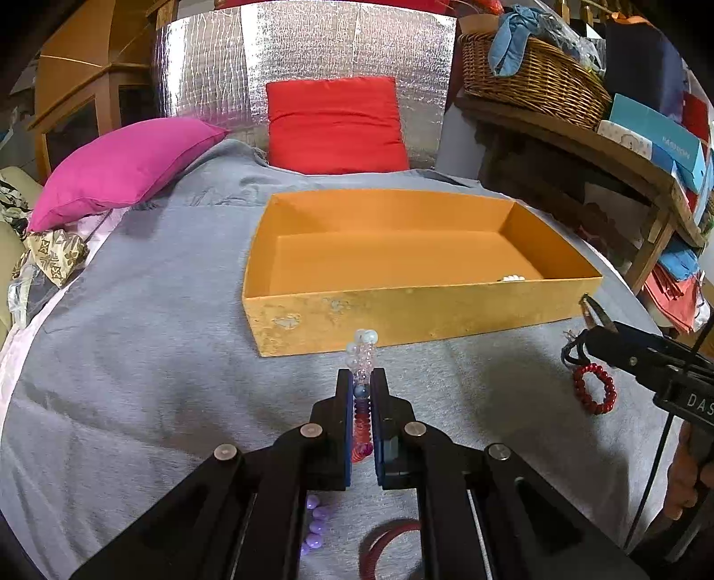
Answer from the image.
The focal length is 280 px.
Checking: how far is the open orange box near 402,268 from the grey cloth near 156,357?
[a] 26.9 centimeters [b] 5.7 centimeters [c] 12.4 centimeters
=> a
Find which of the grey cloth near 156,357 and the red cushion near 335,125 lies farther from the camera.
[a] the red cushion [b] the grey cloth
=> a
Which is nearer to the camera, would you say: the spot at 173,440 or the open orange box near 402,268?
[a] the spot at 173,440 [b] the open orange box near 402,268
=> a
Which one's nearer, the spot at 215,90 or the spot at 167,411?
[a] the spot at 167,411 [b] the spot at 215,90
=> a
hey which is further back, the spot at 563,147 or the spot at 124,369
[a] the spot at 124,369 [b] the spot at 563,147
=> b
